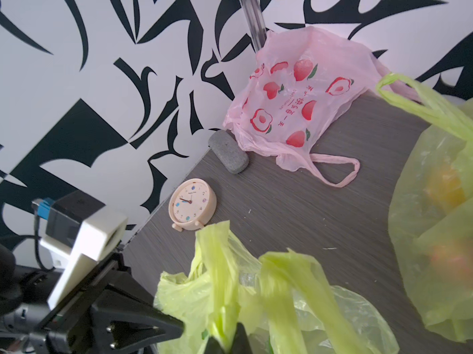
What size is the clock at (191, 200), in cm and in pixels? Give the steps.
Real size: about 13.1 cm
Opposite edges: (190, 179), (194, 229)
Size in the image = sqrt((194 - 190)^2 + (229 - 179)^2) = 50 px
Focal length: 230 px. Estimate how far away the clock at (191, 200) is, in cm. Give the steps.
Distance from the camera = focal length * real size / size in the image = 230 * 13.1 / 50 = 60.3 cm
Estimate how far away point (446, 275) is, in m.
0.282
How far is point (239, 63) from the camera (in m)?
0.683
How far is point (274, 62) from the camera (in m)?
0.561
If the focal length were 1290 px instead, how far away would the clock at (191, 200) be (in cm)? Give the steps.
Distance from the camera = focal length * real size / size in the image = 1290 * 13.1 / 50 = 338.0 cm
